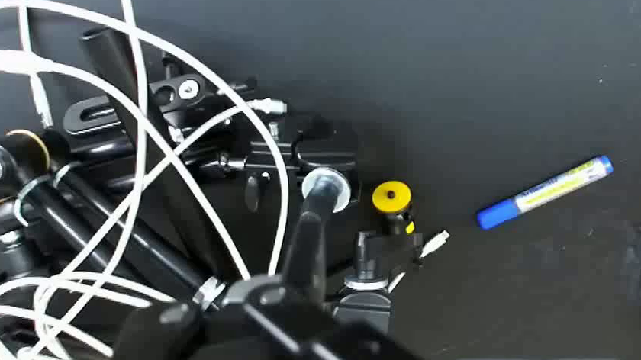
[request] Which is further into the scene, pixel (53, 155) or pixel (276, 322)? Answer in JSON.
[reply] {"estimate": "pixel (53, 155)"}
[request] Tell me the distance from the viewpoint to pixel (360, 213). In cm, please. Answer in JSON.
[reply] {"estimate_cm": 53.7}
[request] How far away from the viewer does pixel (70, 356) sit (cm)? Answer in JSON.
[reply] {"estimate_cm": 51.1}
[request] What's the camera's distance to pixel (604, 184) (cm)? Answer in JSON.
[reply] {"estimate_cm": 51.5}
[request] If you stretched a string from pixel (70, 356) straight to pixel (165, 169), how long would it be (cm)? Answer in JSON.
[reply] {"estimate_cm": 21.1}
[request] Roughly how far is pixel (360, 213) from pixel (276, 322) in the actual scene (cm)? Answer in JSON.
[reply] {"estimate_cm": 43.1}
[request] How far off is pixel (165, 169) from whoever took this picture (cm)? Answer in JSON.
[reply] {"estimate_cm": 42.3}
